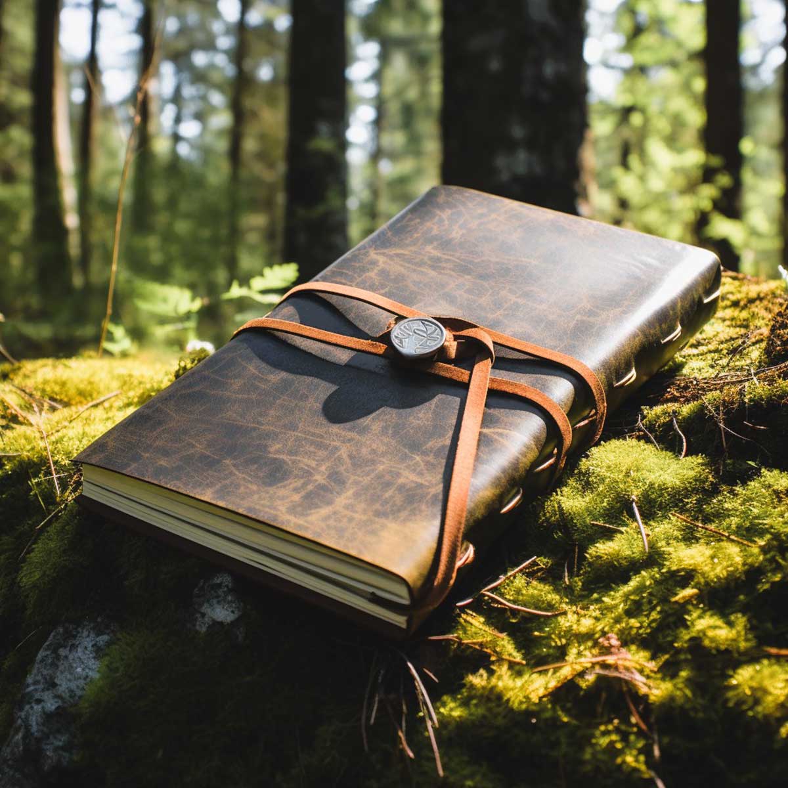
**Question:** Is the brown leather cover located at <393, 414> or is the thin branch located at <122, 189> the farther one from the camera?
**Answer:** The thin branch

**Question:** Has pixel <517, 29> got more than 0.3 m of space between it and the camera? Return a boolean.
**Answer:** True

